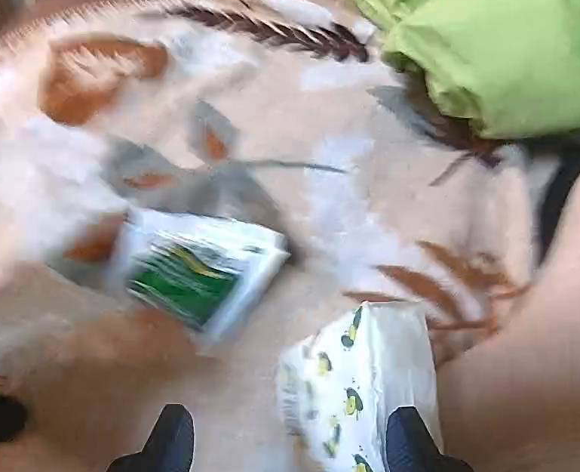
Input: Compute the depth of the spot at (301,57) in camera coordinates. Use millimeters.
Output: 353 mm.
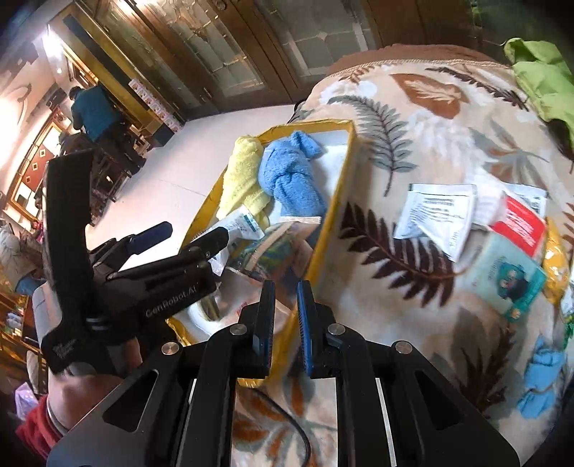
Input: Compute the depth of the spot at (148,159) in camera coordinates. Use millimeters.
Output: 2217 mm.
